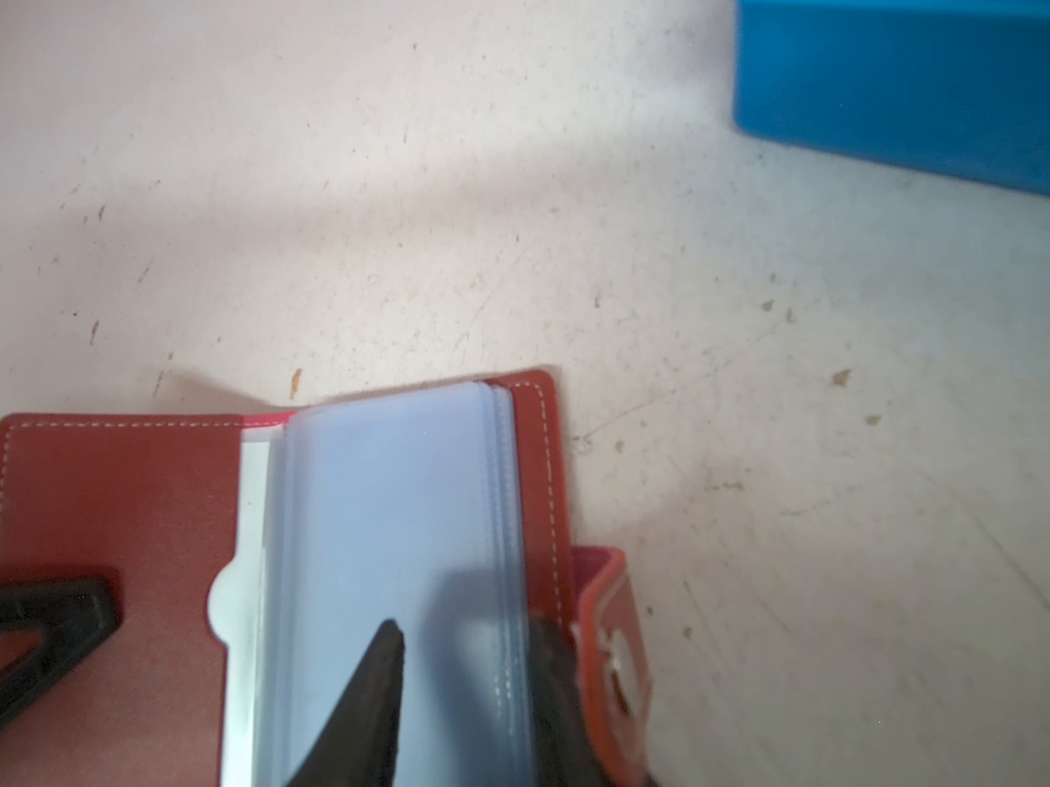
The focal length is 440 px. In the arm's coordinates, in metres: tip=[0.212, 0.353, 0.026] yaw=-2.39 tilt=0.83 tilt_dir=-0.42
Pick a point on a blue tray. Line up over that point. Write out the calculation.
Blue tray: pixel (913, 89)
Spot straight below the gripper: (469, 634)
Gap right in the image ≈ 0.093 m
Gap up in the image ≈ 0.092 m
Image right, in the arm's axes = (cos(yaw), sin(yaw)) = (cos(-2.39), sin(-2.39)) = (-0.731, -0.683)
Image up, in the arm's axes = (-sin(yaw), cos(yaw)) = (0.683, -0.731)
Move = gap right * image right + gap up * image up = 0.093 * (-0.731, -0.683) + 0.092 * (0.683, -0.731) = (-0.005, -0.131) m
Target = tip + move = (0.212, 0.353) + (-0.005, -0.131) = (0.207, 0.222) m
Length of the move = sqrt((-0.005)^2 + (-0.131)^2) = 0.131 m
Lined up before moving (within 0.02 m)? 0.131 >= 0.02, so no
